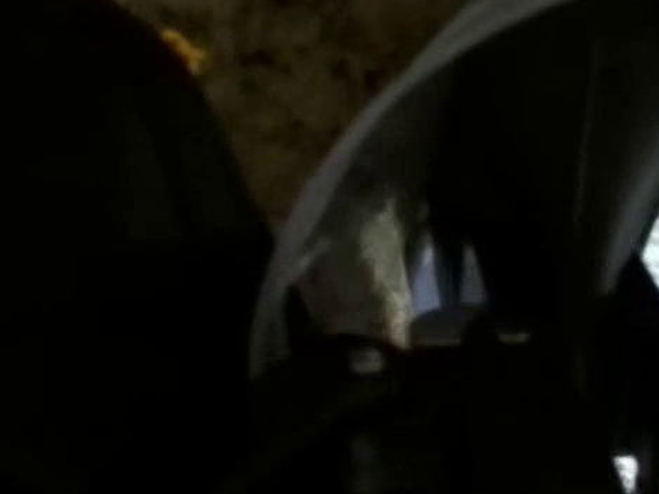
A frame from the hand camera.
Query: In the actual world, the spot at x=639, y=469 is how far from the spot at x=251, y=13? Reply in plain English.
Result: I'd say 0.097 m.
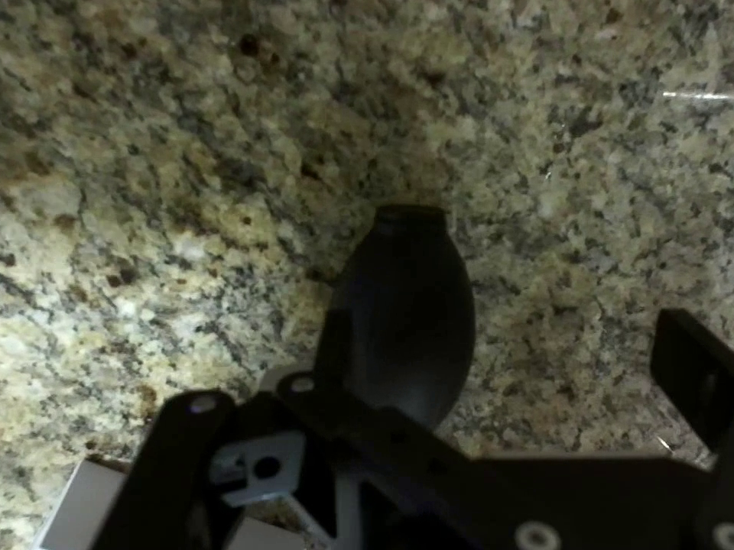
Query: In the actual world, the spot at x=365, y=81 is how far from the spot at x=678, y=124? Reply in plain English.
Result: I'd say 0.133 m.
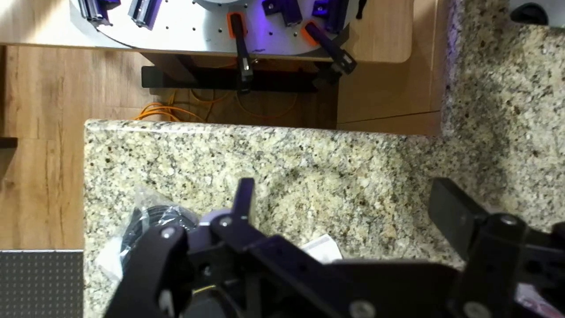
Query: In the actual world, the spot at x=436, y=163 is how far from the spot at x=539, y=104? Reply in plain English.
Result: I'd say 0.211 m.
